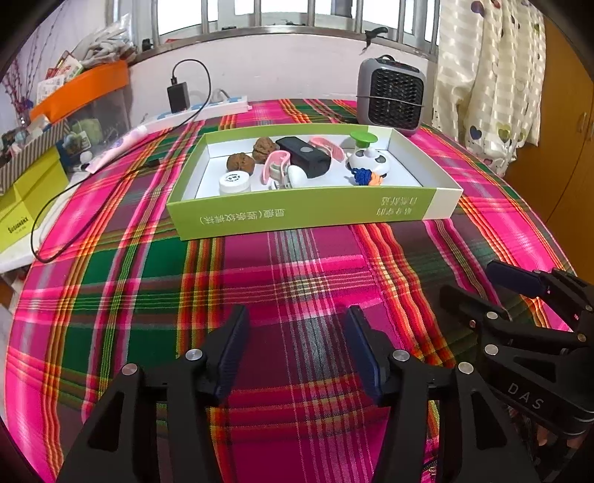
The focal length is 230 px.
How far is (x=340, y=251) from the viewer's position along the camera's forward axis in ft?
0.514

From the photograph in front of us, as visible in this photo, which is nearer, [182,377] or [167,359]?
[182,377]

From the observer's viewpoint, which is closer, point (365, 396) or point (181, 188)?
point (365, 396)

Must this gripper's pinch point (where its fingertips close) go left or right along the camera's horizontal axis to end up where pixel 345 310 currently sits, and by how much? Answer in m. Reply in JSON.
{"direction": "right", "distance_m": 0.028}

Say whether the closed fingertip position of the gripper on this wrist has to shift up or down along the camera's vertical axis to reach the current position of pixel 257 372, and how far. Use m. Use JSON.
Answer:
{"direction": "down", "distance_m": 0.026}

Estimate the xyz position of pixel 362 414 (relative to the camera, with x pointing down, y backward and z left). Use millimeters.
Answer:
(79, -88, -32)

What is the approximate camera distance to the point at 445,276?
14.2cm

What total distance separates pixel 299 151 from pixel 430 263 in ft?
0.512

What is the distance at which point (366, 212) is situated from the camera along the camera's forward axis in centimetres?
16.3

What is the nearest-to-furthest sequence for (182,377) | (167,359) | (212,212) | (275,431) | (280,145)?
(182,377) < (275,431) < (167,359) < (212,212) < (280,145)

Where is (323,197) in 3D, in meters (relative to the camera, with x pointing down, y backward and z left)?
(-0.036, -0.147, -0.018)

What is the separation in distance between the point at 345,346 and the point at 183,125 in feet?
1.571

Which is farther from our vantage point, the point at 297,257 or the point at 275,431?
the point at 297,257

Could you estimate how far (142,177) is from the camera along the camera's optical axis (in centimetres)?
23.4

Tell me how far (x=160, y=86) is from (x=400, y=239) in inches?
26.37

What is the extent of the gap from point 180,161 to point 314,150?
17.2 centimetres

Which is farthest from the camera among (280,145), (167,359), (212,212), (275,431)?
(280,145)

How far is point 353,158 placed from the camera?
0.727 ft

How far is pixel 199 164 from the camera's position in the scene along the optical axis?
0.676 feet

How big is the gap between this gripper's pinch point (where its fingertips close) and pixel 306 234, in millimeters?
60

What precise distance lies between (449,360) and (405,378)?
70 mm

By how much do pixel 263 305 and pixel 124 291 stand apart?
10.5 cm

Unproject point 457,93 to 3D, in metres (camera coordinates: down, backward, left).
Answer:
(-0.505, -0.456, -0.511)

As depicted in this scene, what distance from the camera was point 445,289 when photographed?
0.125m

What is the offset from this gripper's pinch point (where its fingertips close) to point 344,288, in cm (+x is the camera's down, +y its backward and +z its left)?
(-1.3, -0.7, -2.9)

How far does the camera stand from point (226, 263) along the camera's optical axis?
14.8 cm

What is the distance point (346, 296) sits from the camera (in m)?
0.133
